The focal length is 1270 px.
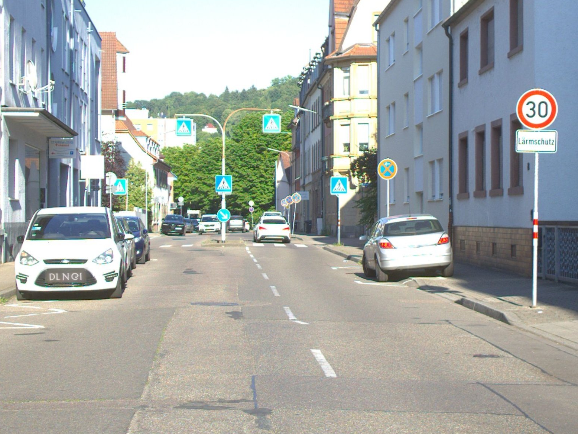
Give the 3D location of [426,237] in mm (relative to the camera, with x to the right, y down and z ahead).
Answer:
(3036, 441, 28093)

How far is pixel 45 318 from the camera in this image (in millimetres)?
18091

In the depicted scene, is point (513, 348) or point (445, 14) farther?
point (445, 14)

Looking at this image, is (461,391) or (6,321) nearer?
(461,391)

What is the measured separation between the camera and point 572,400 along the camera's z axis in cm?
1048

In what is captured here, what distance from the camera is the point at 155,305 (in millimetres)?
20348

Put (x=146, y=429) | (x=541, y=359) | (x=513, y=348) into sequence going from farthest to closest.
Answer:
(x=513, y=348) → (x=541, y=359) → (x=146, y=429)

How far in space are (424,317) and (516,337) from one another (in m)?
2.63

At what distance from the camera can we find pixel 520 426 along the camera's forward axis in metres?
9.22

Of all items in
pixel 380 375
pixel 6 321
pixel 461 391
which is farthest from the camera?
pixel 6 321

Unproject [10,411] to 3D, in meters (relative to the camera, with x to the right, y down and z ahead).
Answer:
(-2.11, 1.47, 9.61)

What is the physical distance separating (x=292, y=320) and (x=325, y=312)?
1.48 metres

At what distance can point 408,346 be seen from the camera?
14764 mm

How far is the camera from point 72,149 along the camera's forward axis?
43409 mm

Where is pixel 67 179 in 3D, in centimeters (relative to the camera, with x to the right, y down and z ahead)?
(-828, -142, 4749)

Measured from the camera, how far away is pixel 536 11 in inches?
1110

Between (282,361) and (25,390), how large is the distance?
2.94m

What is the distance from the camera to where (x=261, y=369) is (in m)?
12.1

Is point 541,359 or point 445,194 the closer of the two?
point 541,359

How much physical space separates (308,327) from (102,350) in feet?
11.8

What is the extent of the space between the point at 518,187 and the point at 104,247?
11.8m

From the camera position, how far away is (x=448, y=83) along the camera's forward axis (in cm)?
4085

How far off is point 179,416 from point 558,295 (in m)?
14.8
